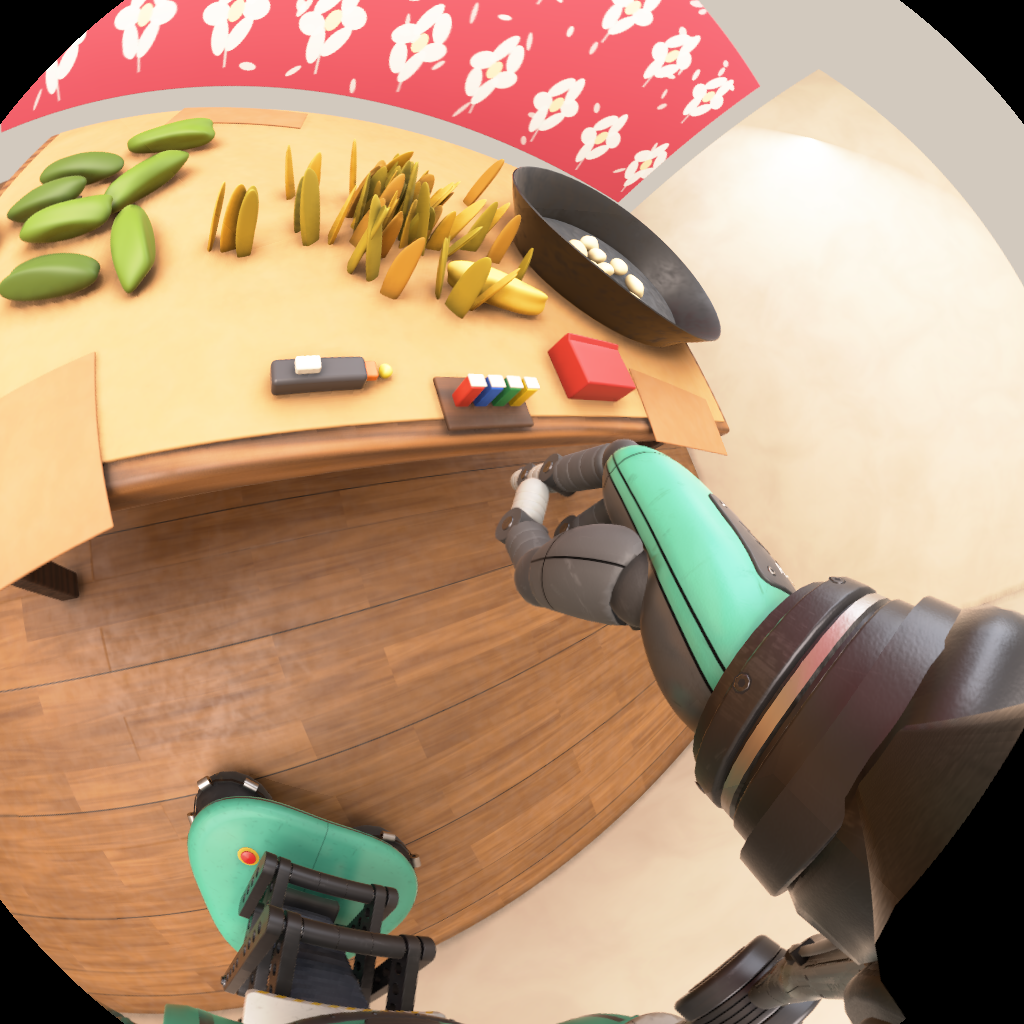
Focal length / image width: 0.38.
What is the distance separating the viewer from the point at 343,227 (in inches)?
18.54

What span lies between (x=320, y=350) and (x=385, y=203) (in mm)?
263

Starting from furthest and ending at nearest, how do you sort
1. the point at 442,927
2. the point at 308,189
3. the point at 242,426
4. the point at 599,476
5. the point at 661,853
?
the point at 661,853, the point at 442,927, the point at 308,189, the point at 242,426, the point at 599,476

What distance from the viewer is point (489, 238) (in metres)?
0.674

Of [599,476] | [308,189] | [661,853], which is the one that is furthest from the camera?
[661,853]

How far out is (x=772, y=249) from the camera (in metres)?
1.578

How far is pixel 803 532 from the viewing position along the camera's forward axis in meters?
1.847

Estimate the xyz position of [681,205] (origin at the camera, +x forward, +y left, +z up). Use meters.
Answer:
(1.920, -1.182, 2.137)

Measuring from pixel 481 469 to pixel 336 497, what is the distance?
0.537 meters

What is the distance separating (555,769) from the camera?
1160mm

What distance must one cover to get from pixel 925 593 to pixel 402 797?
2.658m

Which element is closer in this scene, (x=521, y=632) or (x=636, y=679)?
(x=521, y=632)

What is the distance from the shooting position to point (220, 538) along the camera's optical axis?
83.6cm

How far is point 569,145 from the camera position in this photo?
1.117 m

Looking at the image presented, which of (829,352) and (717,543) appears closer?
(717,543)

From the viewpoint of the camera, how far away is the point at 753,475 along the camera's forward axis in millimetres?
2061

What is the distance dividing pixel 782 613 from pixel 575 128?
1.889 metres

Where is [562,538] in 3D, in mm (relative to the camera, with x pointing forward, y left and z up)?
(115, -15, -8)

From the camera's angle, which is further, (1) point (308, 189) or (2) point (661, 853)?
(2) point (661, 853)

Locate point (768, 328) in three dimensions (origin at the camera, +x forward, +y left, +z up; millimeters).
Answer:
(1771, -1527, 1092)

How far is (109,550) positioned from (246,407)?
872mm

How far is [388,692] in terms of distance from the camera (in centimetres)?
97.0

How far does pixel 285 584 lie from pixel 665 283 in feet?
4.982
